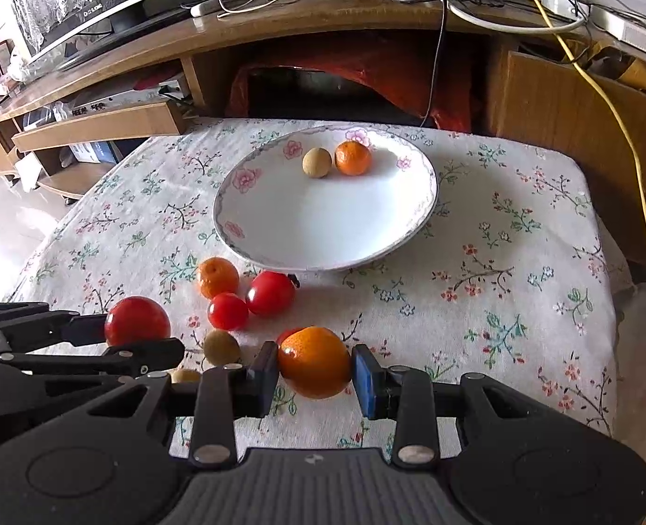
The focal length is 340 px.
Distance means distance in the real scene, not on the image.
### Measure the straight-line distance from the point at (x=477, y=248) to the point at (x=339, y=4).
~12.4 in.

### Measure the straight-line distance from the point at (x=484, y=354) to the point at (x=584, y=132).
~11.1 in.

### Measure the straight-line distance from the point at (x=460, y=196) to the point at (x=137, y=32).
~27.0 in.

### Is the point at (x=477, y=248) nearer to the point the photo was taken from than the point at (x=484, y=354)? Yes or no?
No.

